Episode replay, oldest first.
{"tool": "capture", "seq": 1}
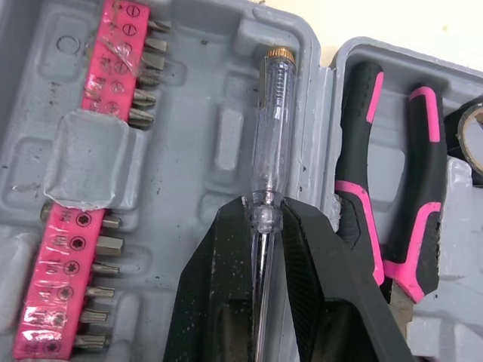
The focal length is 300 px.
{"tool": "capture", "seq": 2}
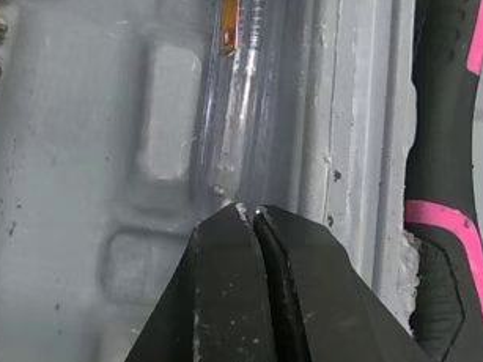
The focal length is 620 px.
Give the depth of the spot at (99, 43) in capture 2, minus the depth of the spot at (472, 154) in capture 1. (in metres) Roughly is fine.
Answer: -0.03 m.
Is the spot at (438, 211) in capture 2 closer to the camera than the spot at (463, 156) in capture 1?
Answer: Yes.
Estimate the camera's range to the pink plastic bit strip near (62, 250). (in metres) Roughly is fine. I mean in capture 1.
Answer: About 0.09 m.
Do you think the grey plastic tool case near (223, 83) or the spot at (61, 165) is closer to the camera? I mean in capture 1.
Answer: The spot at (61, 165).
